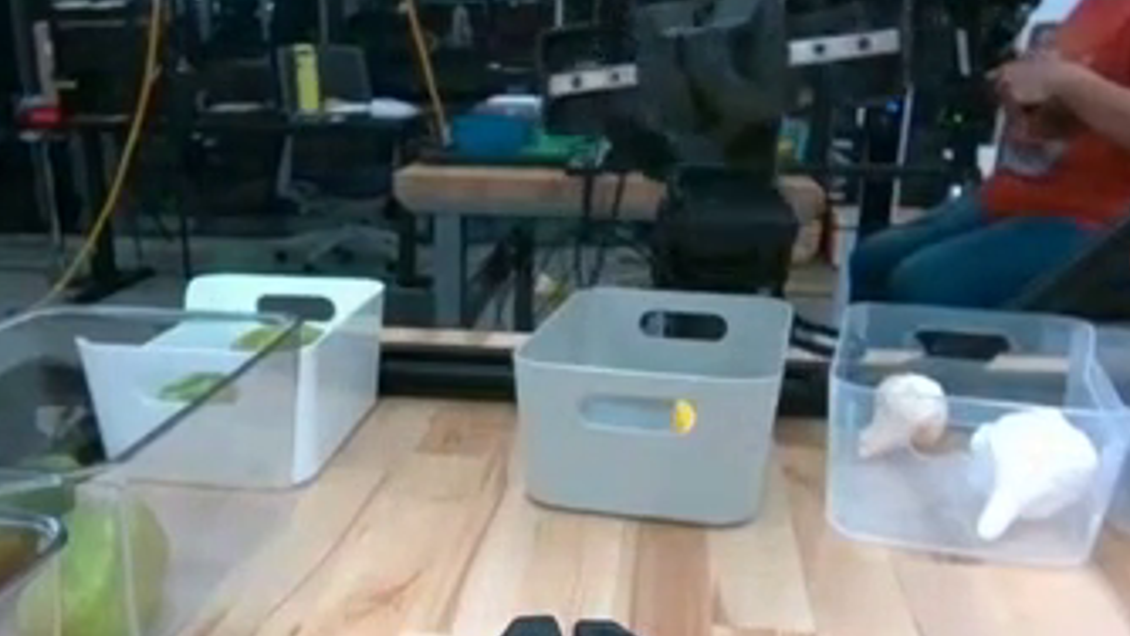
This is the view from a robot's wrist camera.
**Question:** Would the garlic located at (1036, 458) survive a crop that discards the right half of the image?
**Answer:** no

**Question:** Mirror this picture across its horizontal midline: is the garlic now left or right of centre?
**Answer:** right

